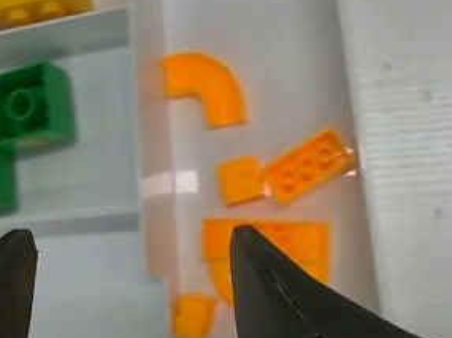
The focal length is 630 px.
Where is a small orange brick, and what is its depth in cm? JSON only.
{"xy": [194, 318], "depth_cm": 23.5}
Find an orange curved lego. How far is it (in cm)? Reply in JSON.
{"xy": [199, 75], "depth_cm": 25.4}
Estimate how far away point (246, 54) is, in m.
0.257
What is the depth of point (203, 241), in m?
0.241
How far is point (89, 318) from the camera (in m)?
0.264
